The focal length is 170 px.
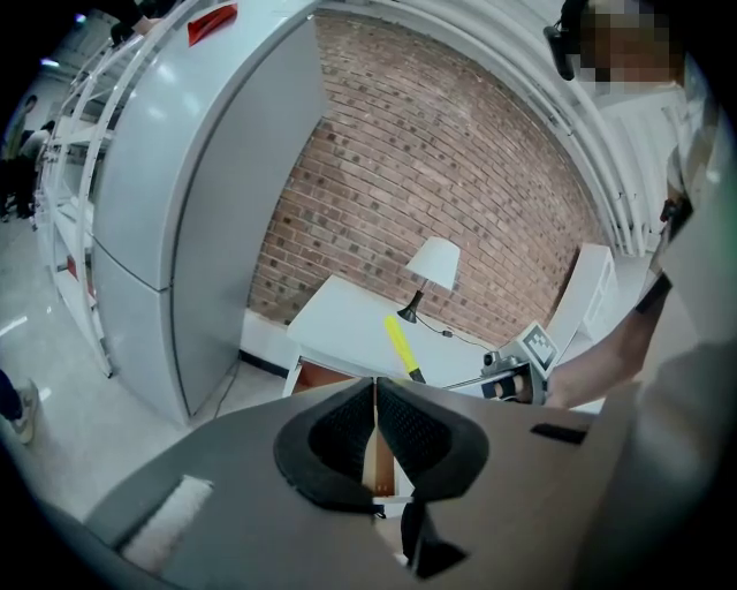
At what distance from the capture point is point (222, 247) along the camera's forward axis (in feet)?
1.51

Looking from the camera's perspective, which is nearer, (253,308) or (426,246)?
(426,246)

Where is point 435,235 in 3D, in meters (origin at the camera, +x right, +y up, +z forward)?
(0.343, 0.302, 0.863)

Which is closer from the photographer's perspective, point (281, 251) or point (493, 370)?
point (493, 370)

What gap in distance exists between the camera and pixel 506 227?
87.6 cm

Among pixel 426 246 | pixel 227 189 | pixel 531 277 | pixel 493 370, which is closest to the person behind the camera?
pixel 493 370

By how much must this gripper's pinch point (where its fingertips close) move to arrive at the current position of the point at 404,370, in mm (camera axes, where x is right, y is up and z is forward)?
(70, -127, 268)

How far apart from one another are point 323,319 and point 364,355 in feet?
0.46

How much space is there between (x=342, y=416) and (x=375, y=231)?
845mm

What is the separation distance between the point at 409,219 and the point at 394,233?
0.345 feet

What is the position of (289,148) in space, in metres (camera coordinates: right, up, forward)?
(-0.322, 0.574, 0.535)

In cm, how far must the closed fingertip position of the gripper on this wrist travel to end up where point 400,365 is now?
30.9

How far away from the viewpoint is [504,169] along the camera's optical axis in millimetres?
768

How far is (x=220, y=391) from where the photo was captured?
0.66m

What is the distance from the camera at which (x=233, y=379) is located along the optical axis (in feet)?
2.50

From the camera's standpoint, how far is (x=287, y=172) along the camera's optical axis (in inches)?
24.76

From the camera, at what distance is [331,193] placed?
758 mm

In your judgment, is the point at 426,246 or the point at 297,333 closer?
the point at 297,333

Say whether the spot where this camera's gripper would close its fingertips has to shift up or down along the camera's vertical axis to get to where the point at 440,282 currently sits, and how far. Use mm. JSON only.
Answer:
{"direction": "up", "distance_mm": 90}

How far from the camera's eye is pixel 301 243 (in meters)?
0.82

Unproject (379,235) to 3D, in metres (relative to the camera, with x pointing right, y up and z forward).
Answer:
(0.043, 0.284, 0.840)

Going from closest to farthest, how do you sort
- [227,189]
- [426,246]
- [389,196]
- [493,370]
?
[493,370] → [227,189] → [426,246] → [389,196]

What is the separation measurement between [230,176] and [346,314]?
0.53 meters

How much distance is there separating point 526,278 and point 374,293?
1096 millimetres

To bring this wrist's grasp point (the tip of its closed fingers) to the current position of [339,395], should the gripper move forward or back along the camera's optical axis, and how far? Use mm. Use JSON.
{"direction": "back", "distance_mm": 33}

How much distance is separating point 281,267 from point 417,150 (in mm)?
925

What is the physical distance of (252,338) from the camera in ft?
2.93
